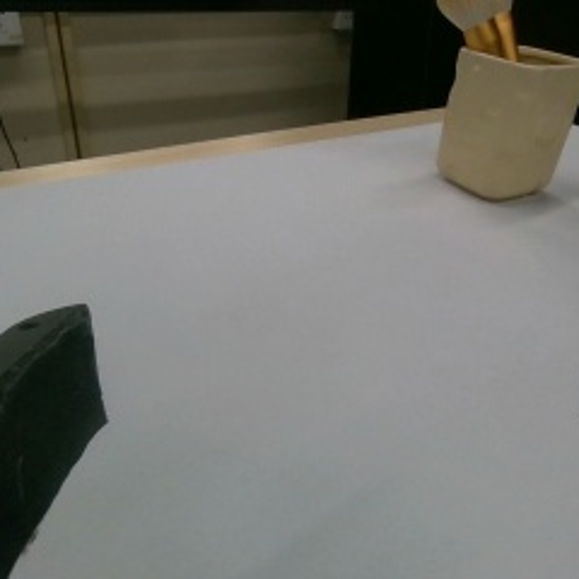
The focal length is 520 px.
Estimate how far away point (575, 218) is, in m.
0.420
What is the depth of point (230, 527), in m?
0.182
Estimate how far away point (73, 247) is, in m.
0.330
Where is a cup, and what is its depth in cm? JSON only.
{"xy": [507, 119], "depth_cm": 39.4}
